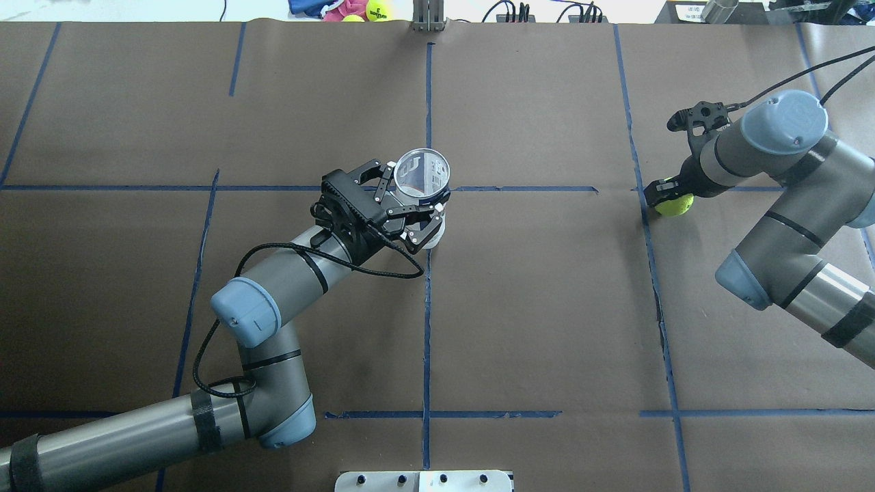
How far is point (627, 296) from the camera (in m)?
0.825
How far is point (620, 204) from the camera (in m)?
0.890
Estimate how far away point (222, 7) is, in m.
1.192
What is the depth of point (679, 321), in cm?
81.3
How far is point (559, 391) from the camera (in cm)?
76.8
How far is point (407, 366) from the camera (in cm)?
78.4
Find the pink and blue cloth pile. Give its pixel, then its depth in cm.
(325, 10), 115.5 cm
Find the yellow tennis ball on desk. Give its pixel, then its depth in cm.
(375, 10), 112.4 cm
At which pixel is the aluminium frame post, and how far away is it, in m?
(428, 15), 0.991 m
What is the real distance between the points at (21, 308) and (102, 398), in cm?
22.1
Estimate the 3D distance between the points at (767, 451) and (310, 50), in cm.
110.8
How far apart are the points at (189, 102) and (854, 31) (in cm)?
142.1
